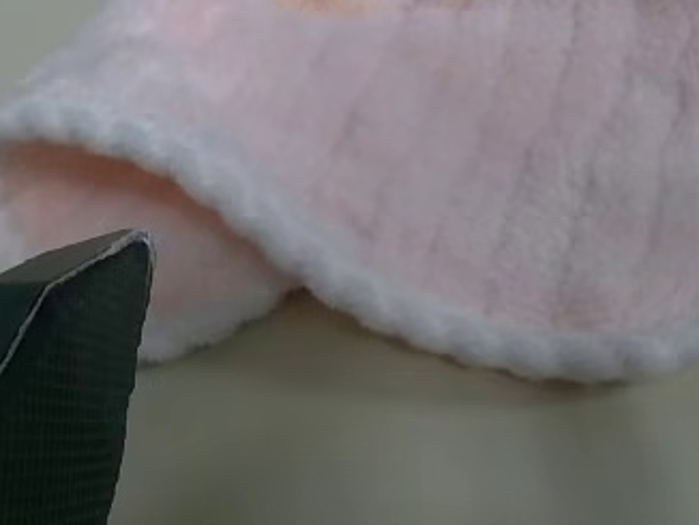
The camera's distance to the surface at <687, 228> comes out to 15.1 cm.
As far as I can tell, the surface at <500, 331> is 14.5 cm from the camera.
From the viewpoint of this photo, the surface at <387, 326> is 14.6 cm away.
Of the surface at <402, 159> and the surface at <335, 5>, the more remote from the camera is the surface at <335, 5>.
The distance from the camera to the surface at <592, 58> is 17.0 cm.
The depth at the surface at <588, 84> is 16.8 cm.
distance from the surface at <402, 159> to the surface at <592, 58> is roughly 4.6 cm
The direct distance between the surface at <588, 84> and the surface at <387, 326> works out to 6.6 cm.
